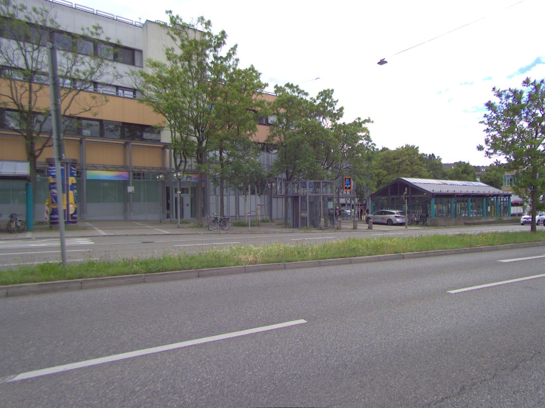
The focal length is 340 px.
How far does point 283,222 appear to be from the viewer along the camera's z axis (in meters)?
26.4

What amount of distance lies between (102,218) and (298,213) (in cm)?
1654

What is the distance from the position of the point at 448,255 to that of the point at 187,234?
45.3 ft

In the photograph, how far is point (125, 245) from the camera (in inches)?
534

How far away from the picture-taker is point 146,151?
106ft

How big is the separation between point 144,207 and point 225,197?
8229mm

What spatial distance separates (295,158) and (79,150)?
1815 centimetres

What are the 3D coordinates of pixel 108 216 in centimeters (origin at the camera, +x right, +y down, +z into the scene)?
(-1443, 105, 3048)

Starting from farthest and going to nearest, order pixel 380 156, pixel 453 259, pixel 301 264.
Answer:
pixel 380 156
pixel 453 259
pixel 301 264

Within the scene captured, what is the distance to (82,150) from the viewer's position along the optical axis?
27189 mm

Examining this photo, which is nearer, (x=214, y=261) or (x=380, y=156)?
(x=214, y=261)

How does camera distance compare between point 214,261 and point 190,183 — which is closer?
point 214,261

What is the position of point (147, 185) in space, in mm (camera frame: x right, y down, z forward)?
(-11751, -1671, 32429)

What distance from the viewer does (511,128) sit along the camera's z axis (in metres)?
14.8

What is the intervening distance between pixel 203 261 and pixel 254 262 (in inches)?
43.8

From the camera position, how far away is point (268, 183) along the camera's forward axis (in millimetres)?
34467

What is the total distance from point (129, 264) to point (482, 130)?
17370 millimetres

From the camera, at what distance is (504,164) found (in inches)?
583

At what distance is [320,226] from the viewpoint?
24175 mm

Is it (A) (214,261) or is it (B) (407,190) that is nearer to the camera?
(A) (214,261)

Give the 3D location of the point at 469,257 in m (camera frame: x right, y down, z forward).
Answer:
(5.66, 1.47, 9.30)

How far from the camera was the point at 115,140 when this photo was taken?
101ft

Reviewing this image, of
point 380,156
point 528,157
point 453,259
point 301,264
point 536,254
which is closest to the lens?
point 301,264
